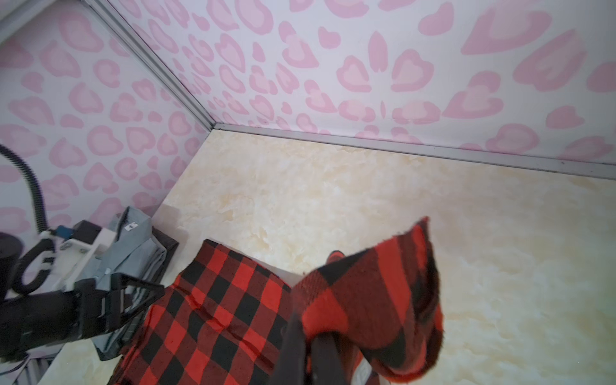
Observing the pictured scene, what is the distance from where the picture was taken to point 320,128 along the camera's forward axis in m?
0.515

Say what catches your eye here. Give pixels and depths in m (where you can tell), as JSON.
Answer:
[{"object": "checked cloth", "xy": [376, 293]}, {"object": "grey shirt", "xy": [133, 246], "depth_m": 0.478}]

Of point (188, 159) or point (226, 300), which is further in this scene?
point (188, 159)

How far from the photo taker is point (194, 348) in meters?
0.371

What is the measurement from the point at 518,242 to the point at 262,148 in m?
0.509

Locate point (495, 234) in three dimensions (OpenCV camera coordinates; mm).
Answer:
(254, 51, 288)

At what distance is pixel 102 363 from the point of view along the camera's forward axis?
439mm

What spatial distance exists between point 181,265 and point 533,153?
2.217ft

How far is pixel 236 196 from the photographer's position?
0.514 m

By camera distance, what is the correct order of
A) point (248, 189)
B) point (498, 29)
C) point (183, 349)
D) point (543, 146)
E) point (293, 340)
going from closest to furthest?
point (293, 340), point (498, 29), point (543, 146), point (183, 349), point (248, 189)

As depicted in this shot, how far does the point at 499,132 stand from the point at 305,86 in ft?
1.081

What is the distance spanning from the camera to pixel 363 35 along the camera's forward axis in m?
0.303

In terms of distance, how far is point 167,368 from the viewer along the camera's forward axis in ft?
1.229

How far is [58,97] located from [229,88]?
365 mm

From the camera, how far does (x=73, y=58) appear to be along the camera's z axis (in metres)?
0.482

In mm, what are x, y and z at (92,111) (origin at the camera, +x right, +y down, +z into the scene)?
(-521, -188, 526)

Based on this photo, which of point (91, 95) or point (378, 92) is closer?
point (378, 92)

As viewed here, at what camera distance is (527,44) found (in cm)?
23.3
